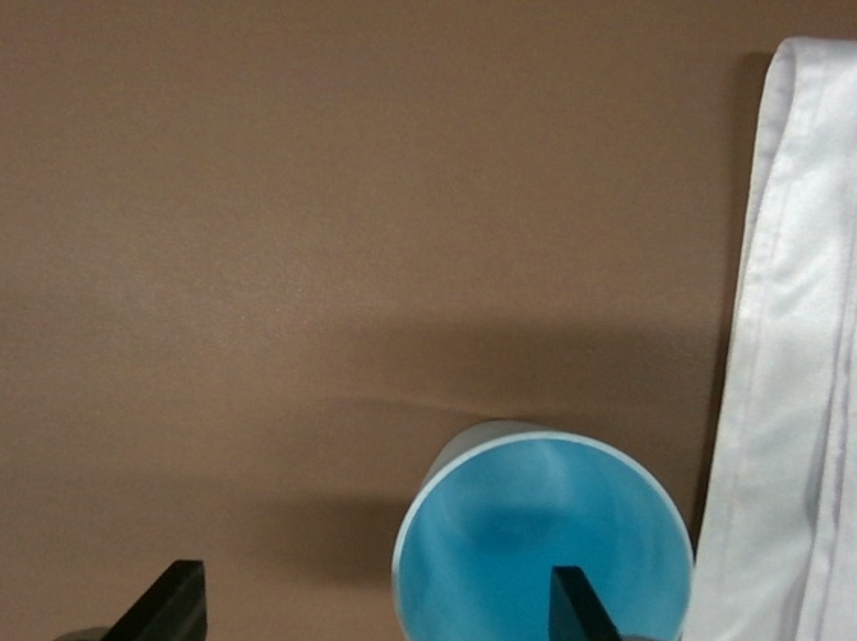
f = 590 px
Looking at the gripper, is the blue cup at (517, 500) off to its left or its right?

Right.

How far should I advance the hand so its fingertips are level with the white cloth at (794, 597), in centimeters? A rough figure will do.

6 cm.

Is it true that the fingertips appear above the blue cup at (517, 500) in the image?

No.

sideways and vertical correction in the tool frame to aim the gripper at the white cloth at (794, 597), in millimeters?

Right by 159 mm; down by 33 mm.

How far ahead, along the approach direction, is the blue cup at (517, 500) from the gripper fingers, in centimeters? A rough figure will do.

7 cm.

